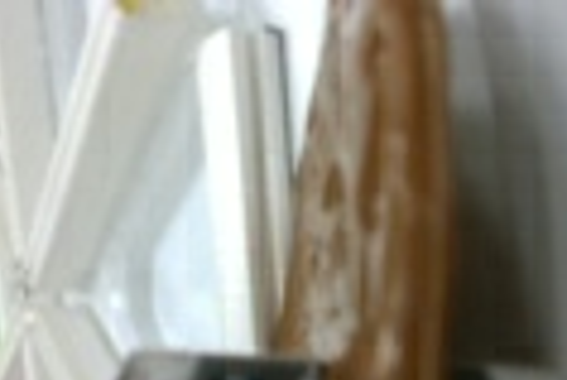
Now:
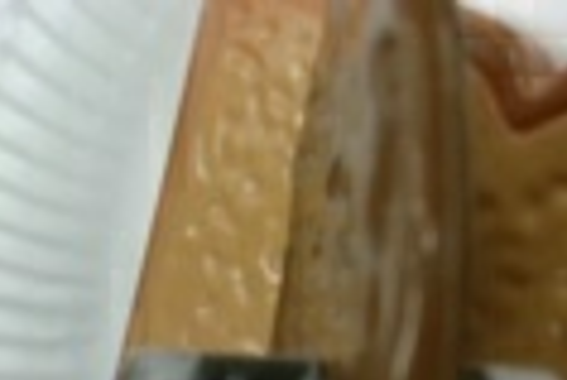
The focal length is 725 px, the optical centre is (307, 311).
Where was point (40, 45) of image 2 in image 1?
out of view
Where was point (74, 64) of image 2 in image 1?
out of view
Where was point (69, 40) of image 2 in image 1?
out of view
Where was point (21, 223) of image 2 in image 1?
out of view
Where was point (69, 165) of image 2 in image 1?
out of view
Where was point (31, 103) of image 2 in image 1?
out of view
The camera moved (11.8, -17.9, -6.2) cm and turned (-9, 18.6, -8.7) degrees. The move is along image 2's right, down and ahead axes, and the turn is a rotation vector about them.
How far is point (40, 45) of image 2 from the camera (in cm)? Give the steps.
Same point in image 1: out of view, so can't triangulate
Depth ~ 13.7 cm
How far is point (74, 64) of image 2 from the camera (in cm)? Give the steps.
Same point in image 1: out of view, so can't triangulate
Depth ~ 13.6 cm
